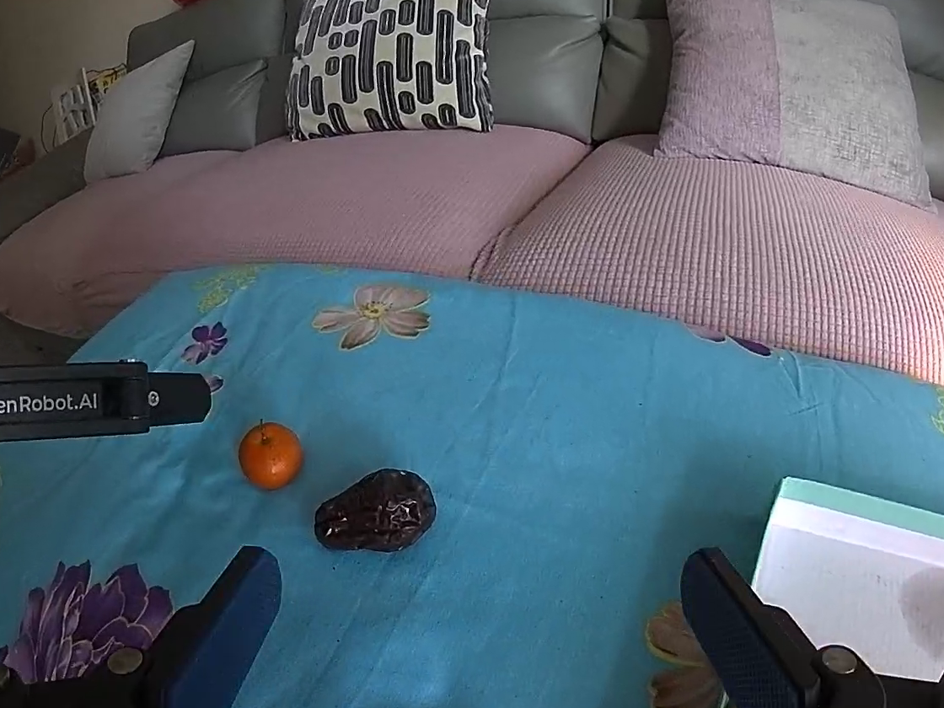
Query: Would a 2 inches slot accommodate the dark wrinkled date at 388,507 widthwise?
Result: Yes
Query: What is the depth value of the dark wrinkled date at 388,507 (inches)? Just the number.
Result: 8.4
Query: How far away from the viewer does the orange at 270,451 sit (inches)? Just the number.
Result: 9.9
